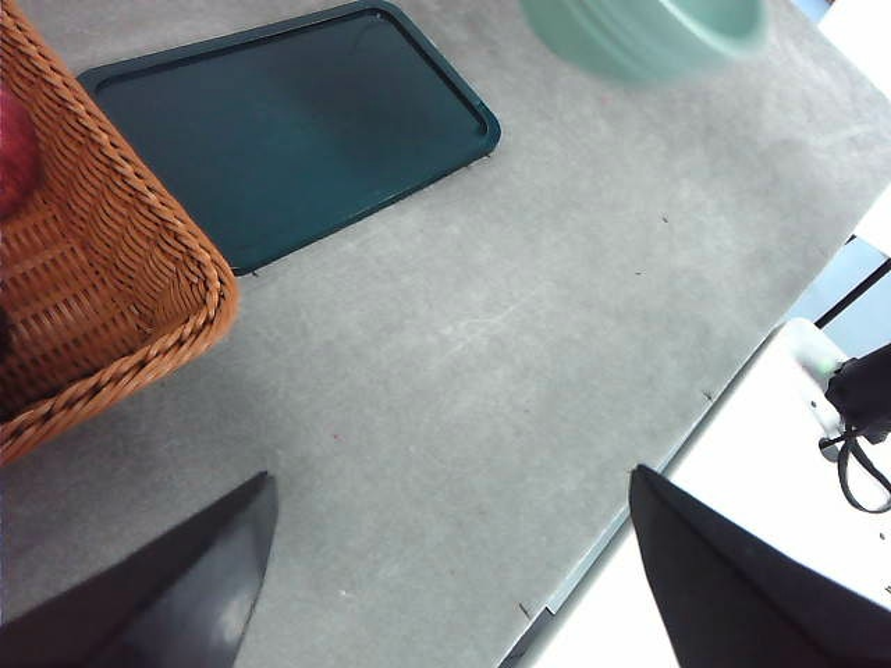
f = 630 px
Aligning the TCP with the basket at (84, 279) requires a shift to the left.
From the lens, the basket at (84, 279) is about 0.331 meters away.
